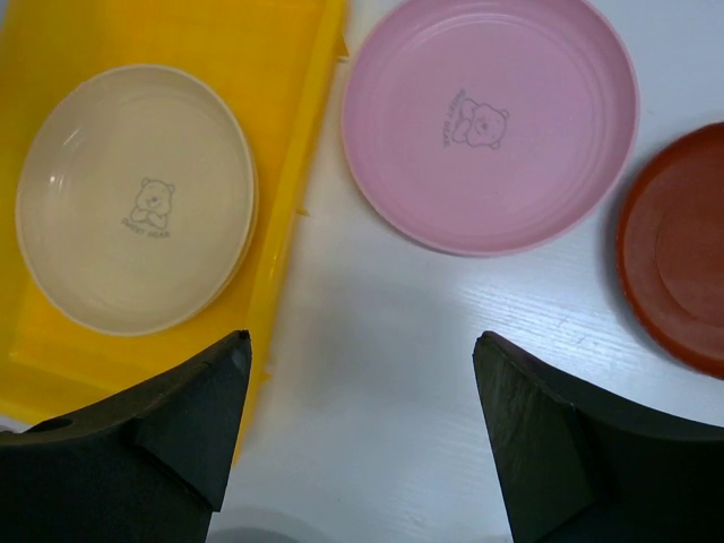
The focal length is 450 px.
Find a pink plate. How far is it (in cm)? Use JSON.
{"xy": [489, 119], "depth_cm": 32.3}
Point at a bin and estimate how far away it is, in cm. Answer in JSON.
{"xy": [296, 192], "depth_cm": 29.6}
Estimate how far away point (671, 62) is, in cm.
30.9
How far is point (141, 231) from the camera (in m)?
0.34
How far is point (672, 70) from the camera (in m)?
0.31
